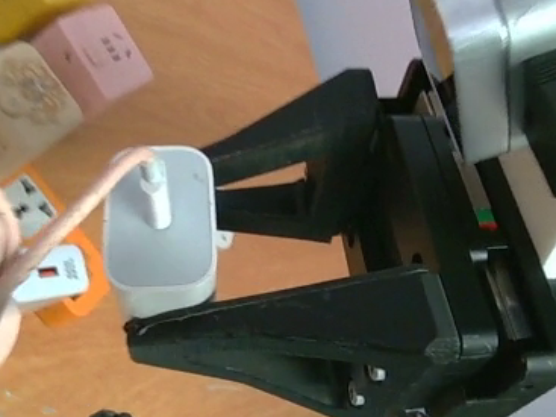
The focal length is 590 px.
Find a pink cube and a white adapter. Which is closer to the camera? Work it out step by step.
Pink cube: at (90, 50), depth ≈ 38.4 cm
White adapter: at (161, 237), depth ≈ 14.5 cm
Comparison: 14.5 < 38.4
Closer to the camera: white adapter
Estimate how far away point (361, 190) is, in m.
0.189
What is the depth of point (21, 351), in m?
0.377
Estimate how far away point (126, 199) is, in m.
0.148
